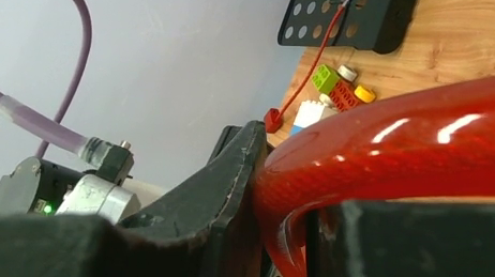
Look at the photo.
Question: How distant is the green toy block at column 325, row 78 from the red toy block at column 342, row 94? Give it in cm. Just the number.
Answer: 3.8

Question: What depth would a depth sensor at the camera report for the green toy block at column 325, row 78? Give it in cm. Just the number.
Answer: 64.7

